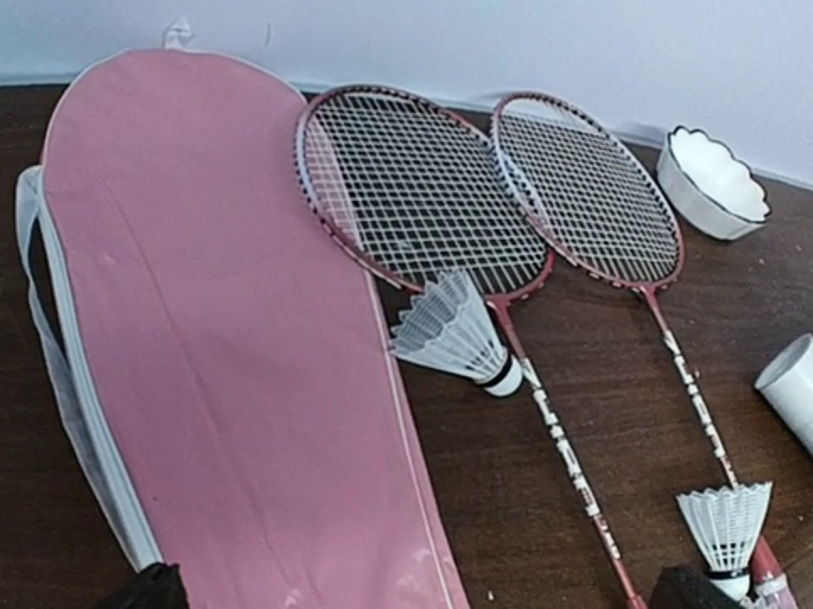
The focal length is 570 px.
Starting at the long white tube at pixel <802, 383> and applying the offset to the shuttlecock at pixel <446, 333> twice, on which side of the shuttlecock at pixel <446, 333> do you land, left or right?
left
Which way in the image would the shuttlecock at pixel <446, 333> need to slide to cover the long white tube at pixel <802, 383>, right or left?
right
